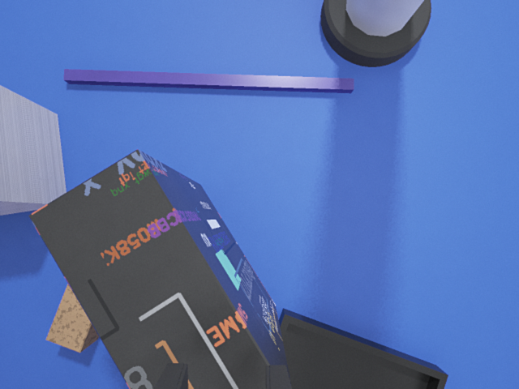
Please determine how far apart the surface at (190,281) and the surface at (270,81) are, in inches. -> 8.0
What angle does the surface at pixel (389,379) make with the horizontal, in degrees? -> 0
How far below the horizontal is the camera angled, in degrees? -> 86
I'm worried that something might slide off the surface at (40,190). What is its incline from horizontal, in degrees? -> 90
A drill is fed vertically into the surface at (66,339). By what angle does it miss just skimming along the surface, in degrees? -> 90
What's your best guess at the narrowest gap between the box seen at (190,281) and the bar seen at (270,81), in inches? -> 3.3
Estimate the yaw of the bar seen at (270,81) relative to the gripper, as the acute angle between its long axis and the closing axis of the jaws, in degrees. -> 1
